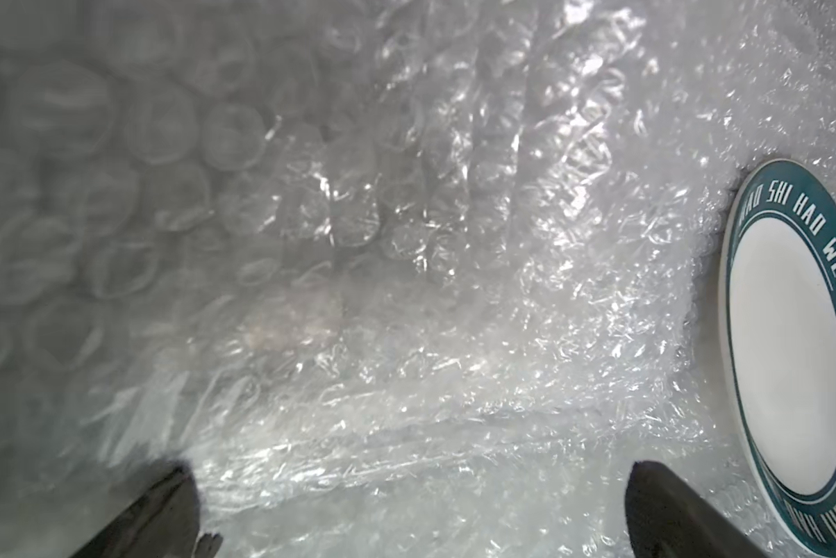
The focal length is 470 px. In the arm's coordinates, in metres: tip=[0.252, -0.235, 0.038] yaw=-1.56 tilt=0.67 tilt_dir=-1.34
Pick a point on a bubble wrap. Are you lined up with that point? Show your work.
Bubble wrap: pixel (253, 153)
Where the gripper would land if it went straight down: (354, 437)
Error right in the image: about -0.017 m
Error up in the image: about 0.066 m
Image right, in the arm's axes = (cos(yaw), sin(yaw)) = (cos(-1.56), sin(-1.56)) = (0.011, -1.000)
Image up, in the arm's axes = (-sin(yaw), cos(yaw)) = (1.000, 0.011)
Move = error right * image right + error up * image up = -0.017 * (0.011, -1.000) + 0.066 * (1.000, 0.011) = (0.066, 0.018) m
Goal = tip + move = (0.252, -0.235) + (0.066, 0.018) = (0.318, -0.217) m
Length of the move = sqrt(0.066^2 + 0.018^2) = 0.068 m
Lined up (within 0.02 m)? 0.068 >= 0.02, so no
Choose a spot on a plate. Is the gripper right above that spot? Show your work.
Plate: pixel (803, 361)
Where the gripper would land if it went straight down: (354, 437)
Error right in the image: about 0.265 m
Error up in the image: about -0.067 m (as if seen from straight overhead; perspective puts the point's pixel above the landing spot)
Image right, in the arm's axes = (cos(yaw), sin(yaw)) = (cos(-1.56), sin(-1.56)) = (0.011, -1.000)
Image up, in the arm's axes = (-sin(yaw), cos(yaw)) = (1.000, 0.011)
Move = error right * image right + error up * image up = 0.265 * (0.011, -1.000) + (-0.067) * (1.000, 0.011) = (-0.064, -0.266) m
Goal = tip + move = (0.252, -0.235) + (-0.064, -0.266) = (0.188, -0.501) m
Length of the move = sqrt((-0.064)^2 + (-0.266)^2) = 0.274 m
Lined up (within 0.02 m)? 0.274 >= 0.02, so no
